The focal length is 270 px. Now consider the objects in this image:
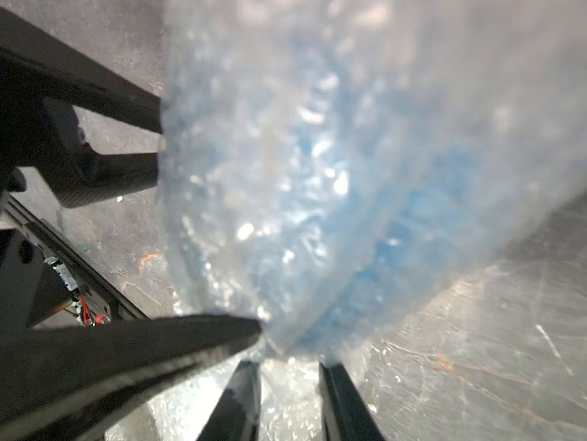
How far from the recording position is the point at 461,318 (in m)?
0.124

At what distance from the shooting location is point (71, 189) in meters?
0.107

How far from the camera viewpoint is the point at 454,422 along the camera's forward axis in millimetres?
148

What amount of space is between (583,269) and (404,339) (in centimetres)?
7.7

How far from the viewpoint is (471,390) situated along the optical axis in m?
0.136

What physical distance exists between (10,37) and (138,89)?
0.032 metres

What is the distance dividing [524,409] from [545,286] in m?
0.064

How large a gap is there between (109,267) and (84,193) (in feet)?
0.777

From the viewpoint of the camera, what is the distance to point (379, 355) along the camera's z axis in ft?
0.512

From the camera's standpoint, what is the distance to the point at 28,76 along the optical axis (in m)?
0.075

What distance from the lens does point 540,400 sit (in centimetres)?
12.1

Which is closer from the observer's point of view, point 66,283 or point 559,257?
point 559,257

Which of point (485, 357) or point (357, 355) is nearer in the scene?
point (485, 357)

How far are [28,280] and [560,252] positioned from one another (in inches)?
7.61

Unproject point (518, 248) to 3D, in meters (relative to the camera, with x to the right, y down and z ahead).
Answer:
(0.086, 0.010, 0.103)

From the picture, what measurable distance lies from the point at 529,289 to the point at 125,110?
16.2cm

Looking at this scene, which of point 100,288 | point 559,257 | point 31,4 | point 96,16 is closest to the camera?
point 559,257

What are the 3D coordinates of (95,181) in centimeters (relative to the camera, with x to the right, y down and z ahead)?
(-8.3, -1.5, 10.8)

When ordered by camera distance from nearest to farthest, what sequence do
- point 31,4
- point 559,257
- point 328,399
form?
point 328,399 → point 559,257 → point 31,4

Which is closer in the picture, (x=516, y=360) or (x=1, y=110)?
(x=1, y=110)

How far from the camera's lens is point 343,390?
0.075 m

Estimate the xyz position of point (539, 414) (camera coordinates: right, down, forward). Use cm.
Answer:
(11.2, 8.2, 12.4)

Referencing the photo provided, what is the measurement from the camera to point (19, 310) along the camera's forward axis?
90 mm
